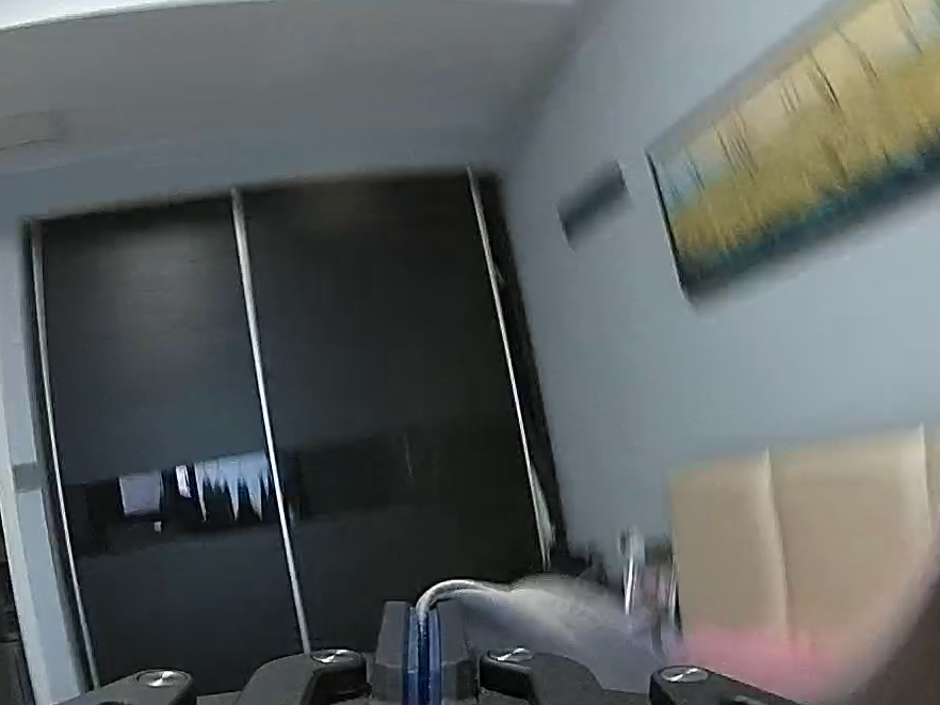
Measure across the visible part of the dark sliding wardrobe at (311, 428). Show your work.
True size ≈ 175.4 cm
Edge pixels: (57, 467), (532, 395)
Size in the image = √((532 − 57)² + (467 − 395)²) = 480 px
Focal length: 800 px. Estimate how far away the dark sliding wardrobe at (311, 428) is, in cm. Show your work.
Distance = focal length × true size ÷ size in the image = 800 × 175.4 ÷ 480 = 292.3 cm
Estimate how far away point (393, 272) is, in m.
2.909
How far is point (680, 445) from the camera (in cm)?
215.7
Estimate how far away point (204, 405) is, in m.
2.669
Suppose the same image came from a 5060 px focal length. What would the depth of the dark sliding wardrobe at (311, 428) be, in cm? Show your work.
Distance = focal length × true size ÷ size in the image = 5060 × 175.4 ÷ 480 = 1849.0 cm
